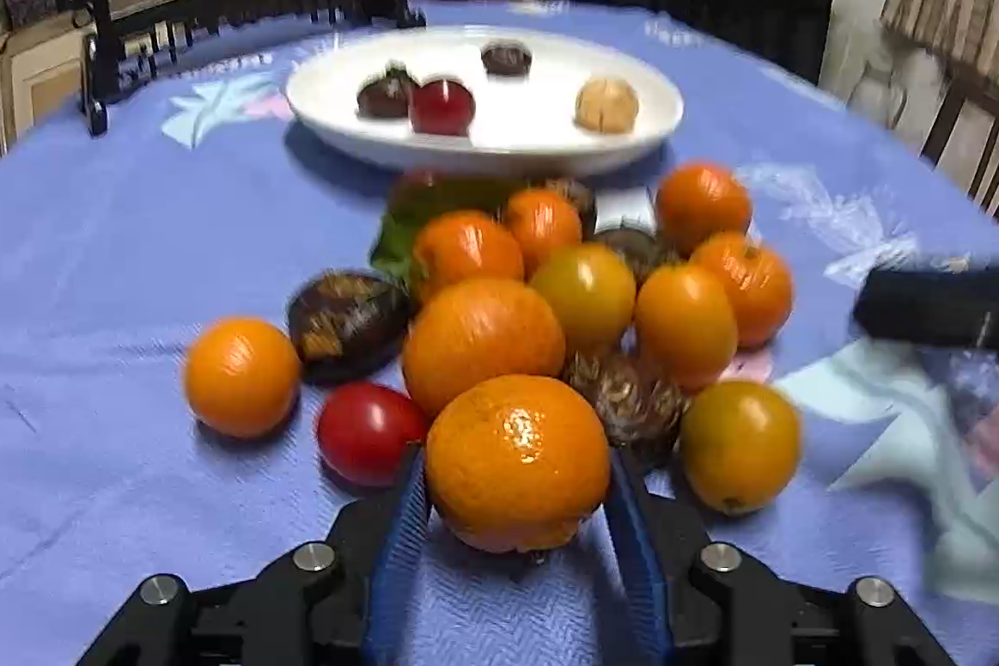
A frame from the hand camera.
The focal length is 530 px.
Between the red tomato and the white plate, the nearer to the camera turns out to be the red tomato.
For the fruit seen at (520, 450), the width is 38 millimetres.
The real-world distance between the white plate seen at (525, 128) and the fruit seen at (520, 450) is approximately 267 millimetres.
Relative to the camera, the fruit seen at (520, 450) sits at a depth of 101 millimetres.
